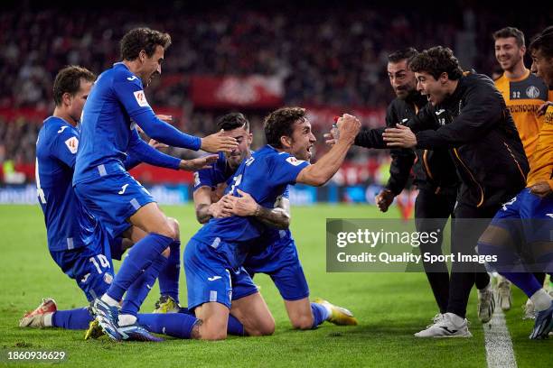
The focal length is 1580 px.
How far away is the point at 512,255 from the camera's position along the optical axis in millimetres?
12680

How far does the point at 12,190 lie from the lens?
5212 cm

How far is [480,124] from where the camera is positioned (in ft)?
39.5

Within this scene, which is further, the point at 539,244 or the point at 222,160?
the point at 222,160

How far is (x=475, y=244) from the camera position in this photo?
12656 mm

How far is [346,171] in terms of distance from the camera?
56.9 m

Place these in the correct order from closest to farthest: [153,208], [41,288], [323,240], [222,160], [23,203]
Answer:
1. [153,208]
2. [222,160]
3. [41,288]
4. [323,240]
5. [23,203]

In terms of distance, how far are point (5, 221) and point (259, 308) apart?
2515 centimetres

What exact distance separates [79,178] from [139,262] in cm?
85

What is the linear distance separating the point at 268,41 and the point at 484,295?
55484mm

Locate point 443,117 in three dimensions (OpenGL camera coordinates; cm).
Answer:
(137, 54, -1297)

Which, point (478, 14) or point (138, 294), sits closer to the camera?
point (138, 294)

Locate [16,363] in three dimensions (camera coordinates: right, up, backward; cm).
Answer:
(-167, -116, -1019)

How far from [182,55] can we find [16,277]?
46.5 meters

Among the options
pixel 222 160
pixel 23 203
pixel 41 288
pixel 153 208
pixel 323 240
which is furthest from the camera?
pixel 23 203

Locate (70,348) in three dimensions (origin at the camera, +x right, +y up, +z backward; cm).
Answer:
(-148, -119, -1136)

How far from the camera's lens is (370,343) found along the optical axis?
12125mm

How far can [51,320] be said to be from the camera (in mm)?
13695

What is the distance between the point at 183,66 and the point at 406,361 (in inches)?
2200

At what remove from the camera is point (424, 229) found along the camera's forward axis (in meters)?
14.5

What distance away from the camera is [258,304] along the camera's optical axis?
13219 millimetres

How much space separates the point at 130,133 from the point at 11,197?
3944cm

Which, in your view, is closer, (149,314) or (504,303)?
(149,314)
